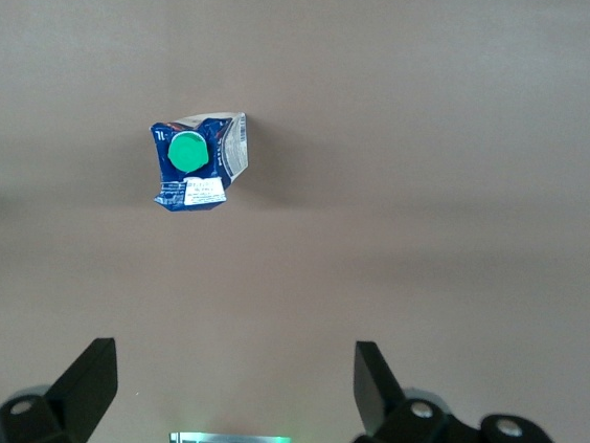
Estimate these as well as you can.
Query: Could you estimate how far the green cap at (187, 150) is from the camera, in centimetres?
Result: 33.7 cm
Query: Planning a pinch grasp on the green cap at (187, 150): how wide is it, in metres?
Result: 0.034 m
